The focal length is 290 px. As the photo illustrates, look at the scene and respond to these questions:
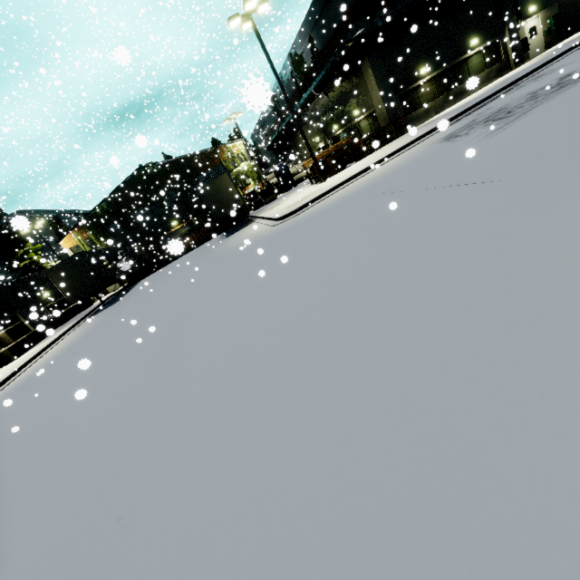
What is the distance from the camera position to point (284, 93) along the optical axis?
1720 cm

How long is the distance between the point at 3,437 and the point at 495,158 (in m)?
13.5

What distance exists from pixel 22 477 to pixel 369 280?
6437 millimetres

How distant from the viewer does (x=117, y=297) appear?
24906 mm

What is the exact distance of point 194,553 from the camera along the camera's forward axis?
2.18 meters

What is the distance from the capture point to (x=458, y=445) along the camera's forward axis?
1.92 metres

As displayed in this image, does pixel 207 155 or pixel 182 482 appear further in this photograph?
pixel 207 155

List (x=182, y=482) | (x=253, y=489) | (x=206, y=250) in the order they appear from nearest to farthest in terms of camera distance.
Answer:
(x=253, y=489)
(x=182, y=482)
(x=206, y=250)

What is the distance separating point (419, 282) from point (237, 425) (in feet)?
9.36

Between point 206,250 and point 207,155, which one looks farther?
point 207,155

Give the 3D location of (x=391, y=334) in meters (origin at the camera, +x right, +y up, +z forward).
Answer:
(1.12, -0.50, 3.21)

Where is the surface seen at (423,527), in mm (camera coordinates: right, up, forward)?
(758, -1349, 1645)

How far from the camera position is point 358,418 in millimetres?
2488

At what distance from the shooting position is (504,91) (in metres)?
15.4

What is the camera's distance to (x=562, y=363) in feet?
6.73

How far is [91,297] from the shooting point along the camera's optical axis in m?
32.6

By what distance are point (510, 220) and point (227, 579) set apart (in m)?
4.97

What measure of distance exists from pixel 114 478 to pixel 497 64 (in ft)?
105

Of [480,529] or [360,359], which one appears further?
[360,359]

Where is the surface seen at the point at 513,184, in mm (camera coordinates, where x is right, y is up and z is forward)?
(3861, 1825, 5012)

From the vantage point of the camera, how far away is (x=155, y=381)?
5328mm

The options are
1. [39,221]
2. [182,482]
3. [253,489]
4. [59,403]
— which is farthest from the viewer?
[39,221]

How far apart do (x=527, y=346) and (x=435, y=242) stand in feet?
8.52
